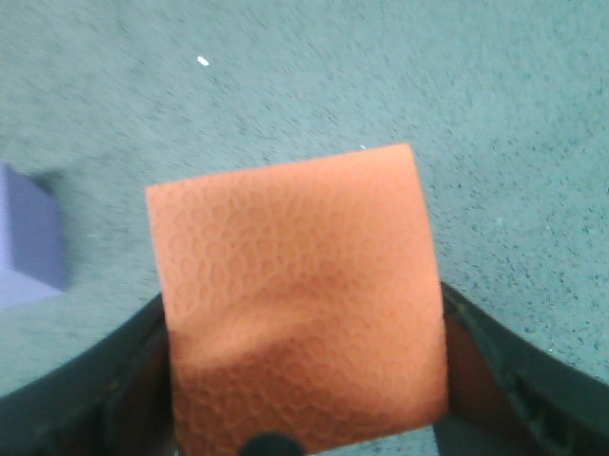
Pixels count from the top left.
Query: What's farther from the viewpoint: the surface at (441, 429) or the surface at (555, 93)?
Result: The surface at (555, 93)
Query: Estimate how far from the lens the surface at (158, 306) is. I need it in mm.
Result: 98 millimeters
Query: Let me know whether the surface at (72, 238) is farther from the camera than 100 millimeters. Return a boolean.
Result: True
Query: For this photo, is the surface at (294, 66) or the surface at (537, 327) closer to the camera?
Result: The surface at (537, 327)
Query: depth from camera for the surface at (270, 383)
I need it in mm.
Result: 90 millimeters
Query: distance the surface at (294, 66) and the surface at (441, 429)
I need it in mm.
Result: 272 millimeters
